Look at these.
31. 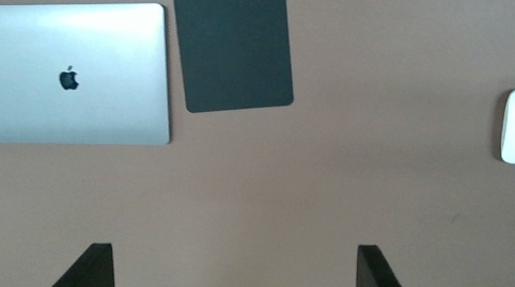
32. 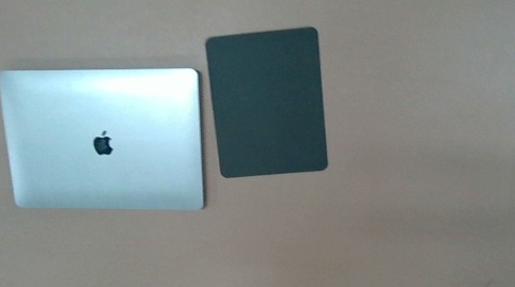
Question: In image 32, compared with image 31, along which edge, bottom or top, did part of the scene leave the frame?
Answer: bottom

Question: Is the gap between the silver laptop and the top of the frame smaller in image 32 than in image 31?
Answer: no

